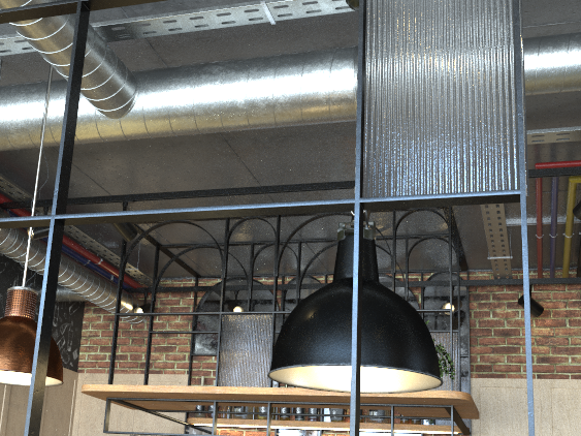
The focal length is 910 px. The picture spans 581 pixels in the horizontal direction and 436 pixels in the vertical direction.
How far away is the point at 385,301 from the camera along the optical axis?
2.70m

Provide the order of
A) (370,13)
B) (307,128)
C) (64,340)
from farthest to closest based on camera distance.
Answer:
(64,340) > (307,128) > (370,13)

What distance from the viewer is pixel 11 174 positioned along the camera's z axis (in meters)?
5.31

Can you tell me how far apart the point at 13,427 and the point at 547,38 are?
4.75 m

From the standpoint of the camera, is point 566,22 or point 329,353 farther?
point 566,22

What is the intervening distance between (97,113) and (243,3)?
2.52ft

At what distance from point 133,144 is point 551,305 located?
11.1 ft

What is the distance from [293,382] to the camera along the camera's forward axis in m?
2.97

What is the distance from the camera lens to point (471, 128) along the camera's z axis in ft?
6.41

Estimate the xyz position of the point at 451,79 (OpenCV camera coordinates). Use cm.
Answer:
(34, -30, 200)

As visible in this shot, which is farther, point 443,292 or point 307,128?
point 443,292

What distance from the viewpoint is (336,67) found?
11.1ft

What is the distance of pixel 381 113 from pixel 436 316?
4974 millimetres

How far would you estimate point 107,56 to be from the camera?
3.32 meters

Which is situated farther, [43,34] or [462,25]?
[43,34]

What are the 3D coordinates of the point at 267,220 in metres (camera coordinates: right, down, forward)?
(-0.15, 0.02, 5.96)

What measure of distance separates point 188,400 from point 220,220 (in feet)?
3.95

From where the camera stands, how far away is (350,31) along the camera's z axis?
3692mm

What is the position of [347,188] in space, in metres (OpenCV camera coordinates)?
(0.29, -0.15, 4.87)

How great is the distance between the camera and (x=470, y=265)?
22.1 ft

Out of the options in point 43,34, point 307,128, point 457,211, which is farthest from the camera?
point 457,211

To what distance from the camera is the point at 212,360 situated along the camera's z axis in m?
7.14

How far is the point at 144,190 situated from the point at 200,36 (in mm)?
1914
